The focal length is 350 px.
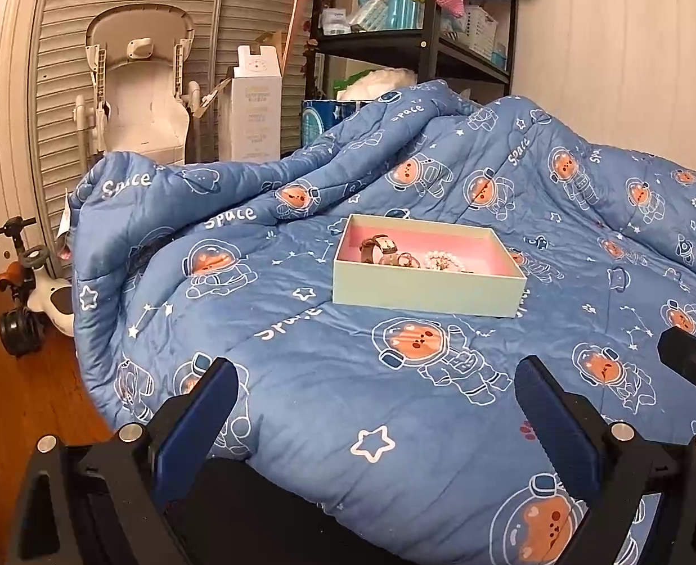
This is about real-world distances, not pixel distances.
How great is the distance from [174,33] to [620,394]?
5.435 ft

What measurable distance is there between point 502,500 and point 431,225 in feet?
1.168

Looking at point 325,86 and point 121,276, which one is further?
point 325,86

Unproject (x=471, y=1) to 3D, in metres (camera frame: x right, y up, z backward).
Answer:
(0.557, 1.314, -1.144)

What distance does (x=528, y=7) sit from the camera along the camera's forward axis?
1.029 metres

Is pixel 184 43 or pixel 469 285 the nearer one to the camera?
pixel 469 285

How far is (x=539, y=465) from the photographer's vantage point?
17.7 cm

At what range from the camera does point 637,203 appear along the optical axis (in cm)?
49.8

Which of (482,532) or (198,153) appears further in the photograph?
(198,153)

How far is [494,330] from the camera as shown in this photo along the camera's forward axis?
316 millimetres

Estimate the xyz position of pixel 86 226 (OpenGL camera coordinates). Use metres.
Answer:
(-0.314, 0.060, -0.323)

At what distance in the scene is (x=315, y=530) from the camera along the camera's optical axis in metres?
0.182

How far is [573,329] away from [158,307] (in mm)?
444

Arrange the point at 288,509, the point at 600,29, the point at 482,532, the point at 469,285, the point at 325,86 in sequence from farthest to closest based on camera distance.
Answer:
1. the point at 325,86
2. the point at 600,29
3. the point at 469,285
4. the point at 288,509
5. the point at 482,532

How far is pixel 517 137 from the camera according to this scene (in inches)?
21.72

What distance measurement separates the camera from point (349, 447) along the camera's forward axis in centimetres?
20.0

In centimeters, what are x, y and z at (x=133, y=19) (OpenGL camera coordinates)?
(-86.5, 97.9, -84.5)

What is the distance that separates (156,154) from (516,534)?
4.461 ft

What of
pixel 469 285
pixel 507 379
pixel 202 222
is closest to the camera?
pixel 507 379

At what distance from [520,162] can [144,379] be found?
668mm

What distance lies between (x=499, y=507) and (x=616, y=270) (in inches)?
17.53

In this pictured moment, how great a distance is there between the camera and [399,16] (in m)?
0.792

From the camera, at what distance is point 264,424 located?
0.721 ft
